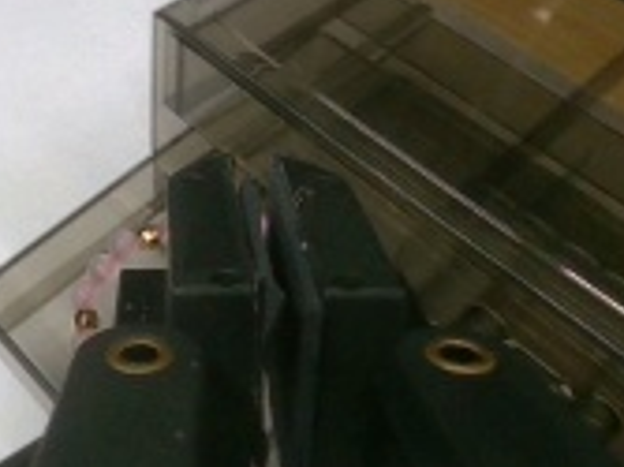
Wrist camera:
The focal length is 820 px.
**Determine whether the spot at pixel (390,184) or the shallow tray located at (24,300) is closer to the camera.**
the spot at pixel (390,184)

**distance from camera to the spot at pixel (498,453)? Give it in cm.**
6.4 centimetres

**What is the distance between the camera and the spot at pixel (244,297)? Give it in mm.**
80 millimetres

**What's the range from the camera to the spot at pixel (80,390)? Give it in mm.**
66 millimetres

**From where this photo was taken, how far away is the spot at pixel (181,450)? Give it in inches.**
2.4 inches

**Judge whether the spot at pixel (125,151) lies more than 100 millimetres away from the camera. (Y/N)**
Y

